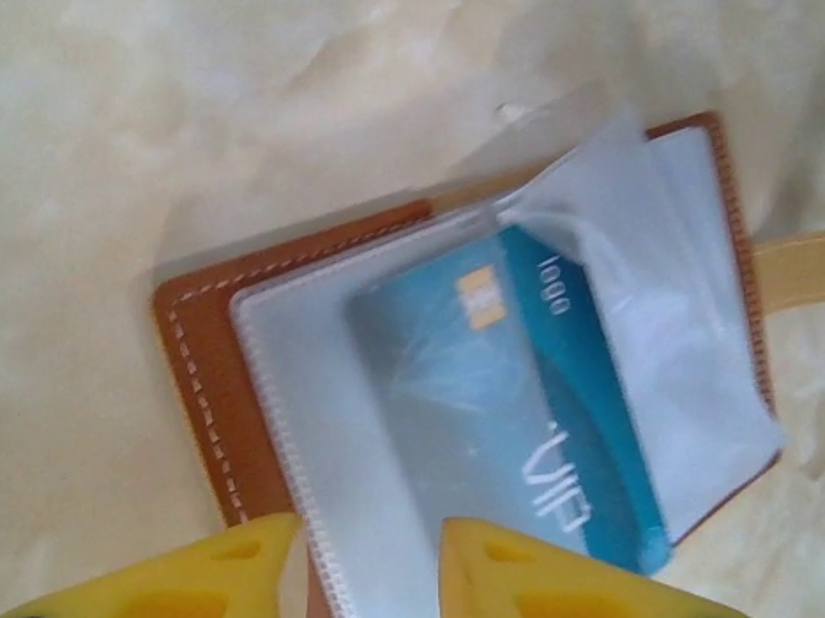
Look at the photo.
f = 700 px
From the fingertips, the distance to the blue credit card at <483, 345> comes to 5.5 centimeters.
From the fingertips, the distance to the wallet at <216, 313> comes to 4.7 centimeters.
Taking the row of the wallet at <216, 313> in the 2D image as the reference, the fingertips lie below it.
